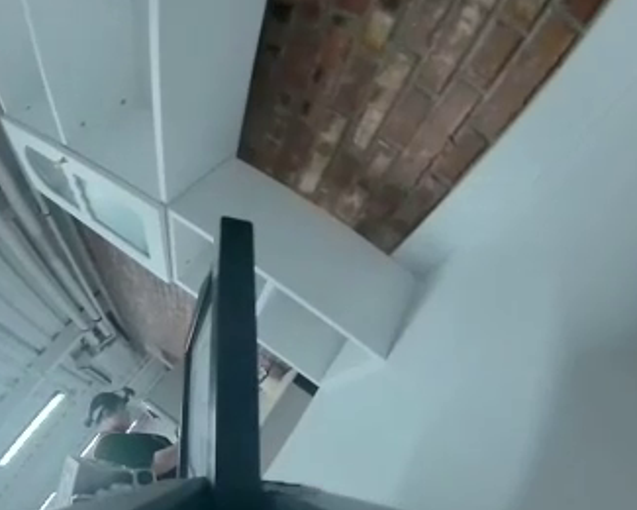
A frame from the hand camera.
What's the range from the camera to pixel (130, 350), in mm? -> Approx. 3259mm.
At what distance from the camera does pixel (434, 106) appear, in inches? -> Approx. 21.4in.
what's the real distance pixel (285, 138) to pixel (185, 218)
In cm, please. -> Approx. 31.9cm.
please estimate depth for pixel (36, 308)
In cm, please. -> Approx. 195.9cm.
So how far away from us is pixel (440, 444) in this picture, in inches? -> Approx. 10.4in.
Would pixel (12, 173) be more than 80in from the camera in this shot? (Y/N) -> N.
